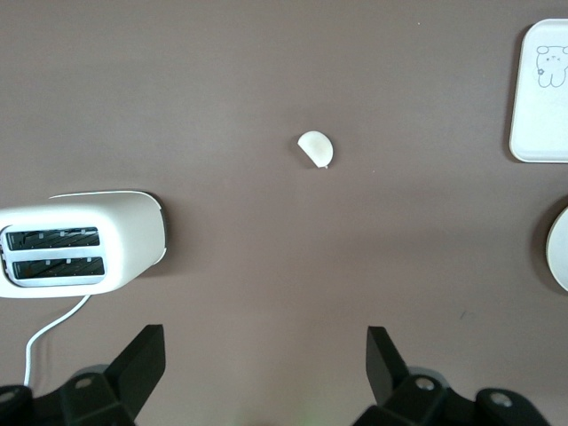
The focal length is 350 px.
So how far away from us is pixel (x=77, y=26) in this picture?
22.0 in.
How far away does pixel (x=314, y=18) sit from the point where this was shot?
21.7 in.
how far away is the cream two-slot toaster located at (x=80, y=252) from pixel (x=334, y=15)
20.7 in.
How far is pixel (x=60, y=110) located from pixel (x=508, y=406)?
27.7 in.
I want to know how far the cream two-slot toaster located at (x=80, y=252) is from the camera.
18.6 in.
